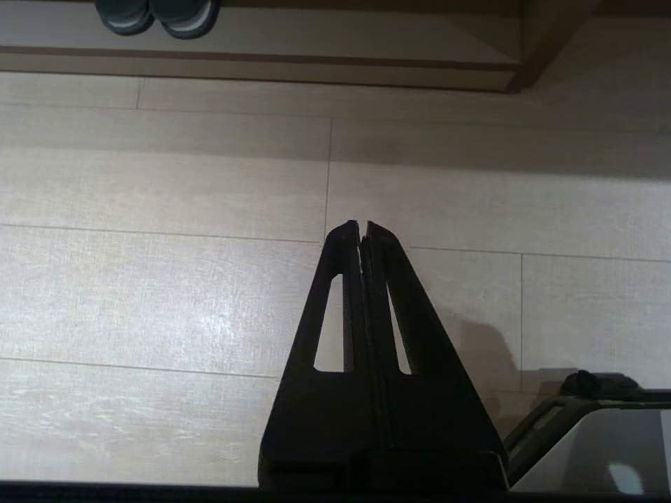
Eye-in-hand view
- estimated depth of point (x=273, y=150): 693 mm
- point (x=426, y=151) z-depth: 692 mm
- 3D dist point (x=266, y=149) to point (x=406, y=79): 233 mm
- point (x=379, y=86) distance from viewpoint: 707 mm
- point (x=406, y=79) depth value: 683 mm
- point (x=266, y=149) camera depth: 693 mm
